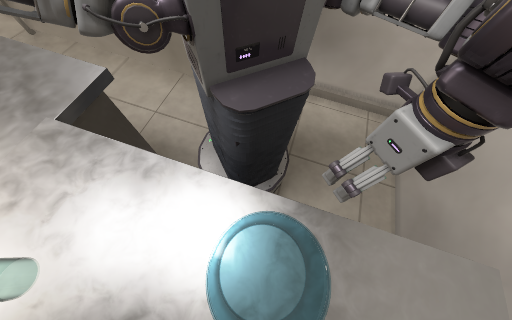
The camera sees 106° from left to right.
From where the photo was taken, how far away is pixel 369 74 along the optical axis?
1.569 meters

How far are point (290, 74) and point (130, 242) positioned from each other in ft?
2.010

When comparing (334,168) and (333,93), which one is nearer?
(334,168)

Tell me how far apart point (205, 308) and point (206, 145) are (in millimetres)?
965

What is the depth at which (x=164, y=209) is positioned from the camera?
0.499m

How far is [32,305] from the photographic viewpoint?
400 mm

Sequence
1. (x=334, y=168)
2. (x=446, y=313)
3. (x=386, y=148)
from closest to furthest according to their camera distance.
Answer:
1. (x=386, y=148)
2. (x=334, y=168)
3. (x=446, y=313)

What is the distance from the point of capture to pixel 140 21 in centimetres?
35.2

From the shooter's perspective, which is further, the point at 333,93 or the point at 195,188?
the point at 333,93

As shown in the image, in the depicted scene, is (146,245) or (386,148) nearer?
(386,148)

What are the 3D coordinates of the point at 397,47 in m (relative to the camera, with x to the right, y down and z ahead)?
(0.986, -0.784, 1.347)

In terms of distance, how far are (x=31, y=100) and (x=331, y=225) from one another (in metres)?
0.996

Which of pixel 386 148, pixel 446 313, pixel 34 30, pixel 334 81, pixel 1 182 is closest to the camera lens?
pixel 386 148

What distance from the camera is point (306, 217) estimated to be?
0.512m

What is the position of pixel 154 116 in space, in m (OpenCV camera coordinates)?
(-0.865, -0.371, 1.647)

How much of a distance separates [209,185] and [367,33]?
5.007 feet

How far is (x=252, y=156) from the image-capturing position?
789 millimetres

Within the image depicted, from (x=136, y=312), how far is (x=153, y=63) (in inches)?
79.37

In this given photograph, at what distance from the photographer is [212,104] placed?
62.2 centimetres

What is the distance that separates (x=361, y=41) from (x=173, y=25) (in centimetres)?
148.3

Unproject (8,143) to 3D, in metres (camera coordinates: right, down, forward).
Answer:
(-0.708, -0.047, 0.553)

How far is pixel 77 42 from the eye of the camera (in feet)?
6.288

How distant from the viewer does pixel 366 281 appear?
0.455 m
